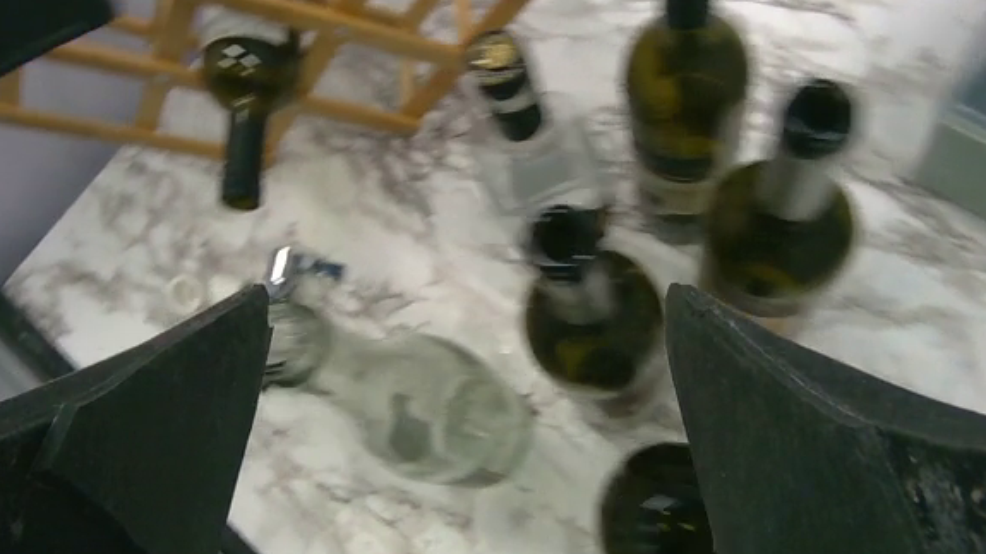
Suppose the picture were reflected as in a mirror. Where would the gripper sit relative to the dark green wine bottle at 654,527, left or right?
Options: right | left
right
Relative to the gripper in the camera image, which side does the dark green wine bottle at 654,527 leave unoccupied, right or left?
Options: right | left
left
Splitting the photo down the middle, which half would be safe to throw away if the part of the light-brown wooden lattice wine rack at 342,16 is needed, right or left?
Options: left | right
right
